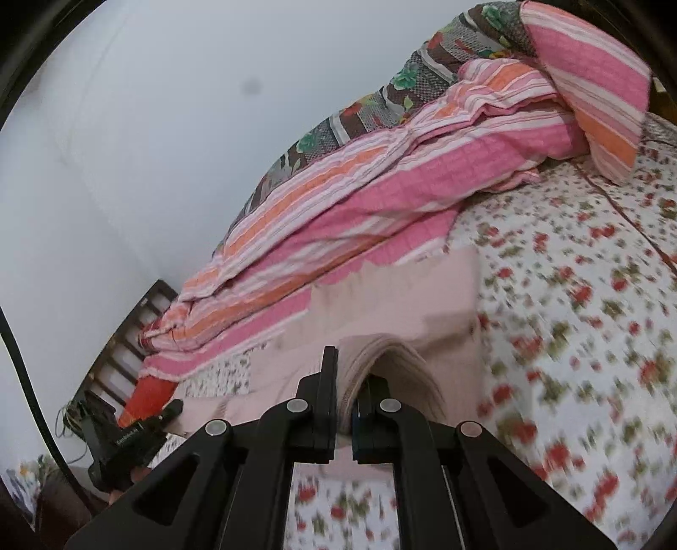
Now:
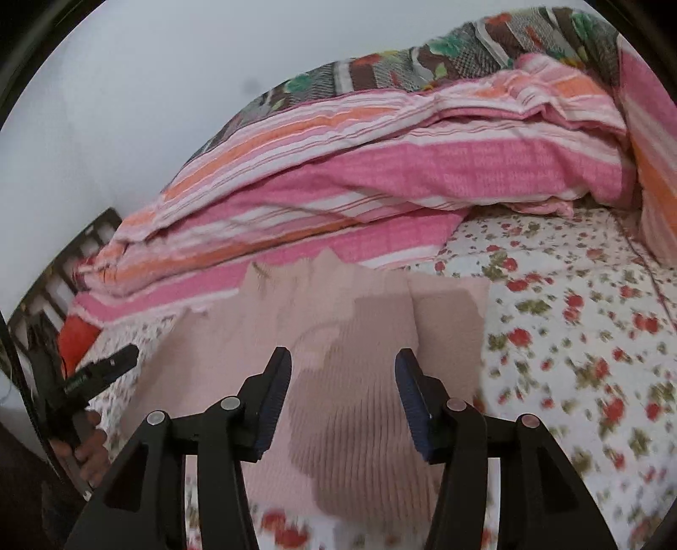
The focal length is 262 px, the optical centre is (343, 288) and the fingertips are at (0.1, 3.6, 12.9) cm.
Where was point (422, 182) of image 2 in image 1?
[416, 195]
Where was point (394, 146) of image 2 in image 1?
[391, 175]
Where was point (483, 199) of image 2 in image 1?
[463, 193]
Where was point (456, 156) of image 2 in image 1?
[435, 168]
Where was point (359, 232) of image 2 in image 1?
[386, 243]
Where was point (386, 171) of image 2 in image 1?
[390, 195]
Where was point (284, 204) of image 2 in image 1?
[327, 238]
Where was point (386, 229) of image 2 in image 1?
[404, 236]
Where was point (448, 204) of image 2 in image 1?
[441, 205]
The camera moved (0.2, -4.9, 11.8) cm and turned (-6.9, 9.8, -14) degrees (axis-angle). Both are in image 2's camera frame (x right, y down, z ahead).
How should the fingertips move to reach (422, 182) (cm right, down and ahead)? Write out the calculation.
In image 1: (416, 195)
Lens distortion: too large to triangulate
Depth by eye ≈ 27.0 cm
Right of the camera ≈ 8.9 cm
Down from the camera ≈ -12.1 cm
Offset = (right, down, depth) − fingertips = (8.9, -12.1, 27.0) − (0.1, 3.6, 12.9) = (8.8, -15.7, 14.1) cm
Would closing now pinch that exact spot? no
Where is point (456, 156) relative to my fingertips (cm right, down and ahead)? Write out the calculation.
In image 1: (435, 168)
Lens distortion: significant, but it mostly cancels in the depth
Corrected for the turn = (435, 168) rotated by (6.9, -9.8, 14) degrees = (421, 157)
Shift in x = 421 − 456 = -35 px
Pixels from centre = 421 − 343 = 78 px
Depth = (focal length × move right − pixels from centre × move ahead) ÷ shift = (262 × 0.2 − 78 × 11.8) ÷ (-35) = (52.4 − 920.4) ÷ (-35) = -868 ÷ (-35) = 24.8 cm
Right of the camera ≈ 12.8 cm
Down from the camera ≈ -14.9 cm
Offset = (right, down, depth) − fingertips = (12.8, -14.9, 24.8) − (0.1, 3.6, 12.9) = (12.7, -18.5, 11.9) cm
Would closing now pinch that exact spot? no
